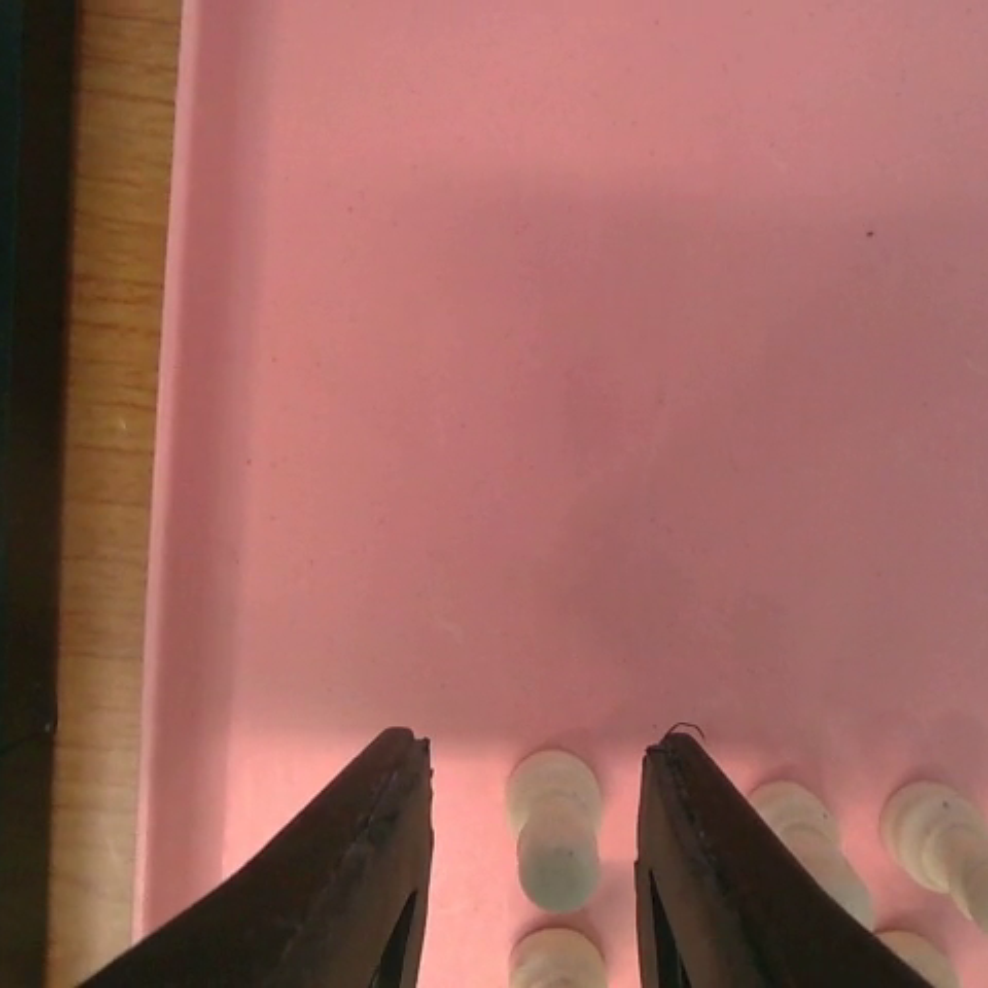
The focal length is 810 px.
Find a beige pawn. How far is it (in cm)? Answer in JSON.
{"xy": [556, 958], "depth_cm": 13.3}
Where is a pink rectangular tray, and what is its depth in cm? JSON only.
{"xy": [651, 365], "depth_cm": 13.1}
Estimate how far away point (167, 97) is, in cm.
12.9
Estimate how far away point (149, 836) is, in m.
0.122
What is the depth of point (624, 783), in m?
0.133
